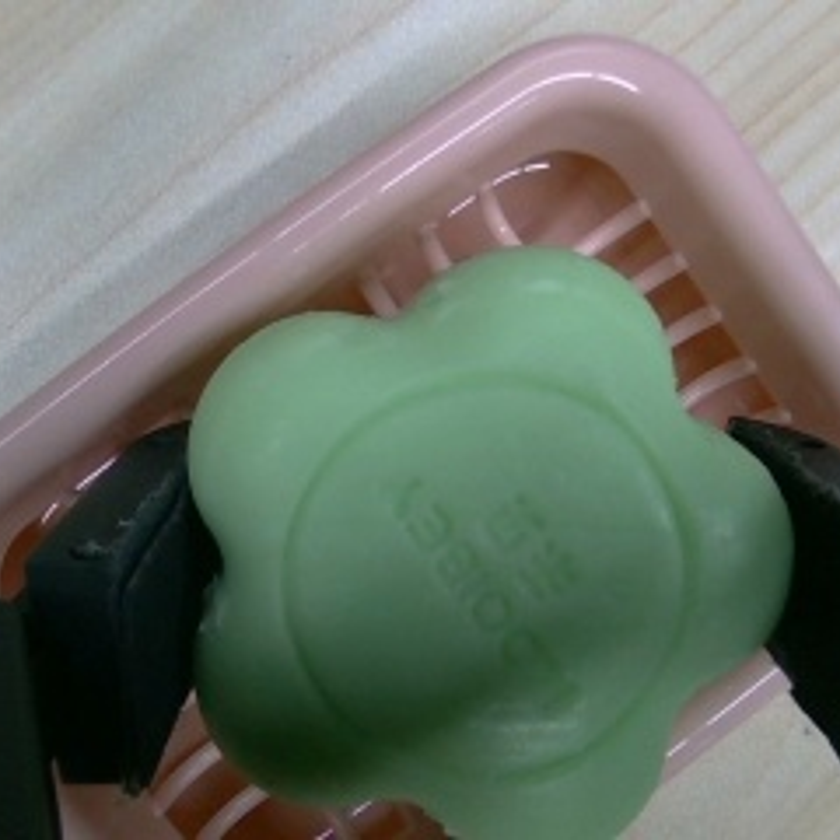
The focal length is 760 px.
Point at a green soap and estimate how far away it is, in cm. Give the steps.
Position in the image: (505, 540)
Edges: (225, 553), (788, 536)
Size in the image = sqrt((788 - 225)^2 + (553 - 536)^2) = 563 px
True size ≈ 5.6 cm
Depth = focal length * true size / size in the image = 760 * 5.6 / 563 = 7.6 cm
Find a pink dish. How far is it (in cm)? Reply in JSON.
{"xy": [582, 155], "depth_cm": 11.0}
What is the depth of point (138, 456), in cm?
8.3
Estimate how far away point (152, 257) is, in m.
0.12
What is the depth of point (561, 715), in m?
0.07
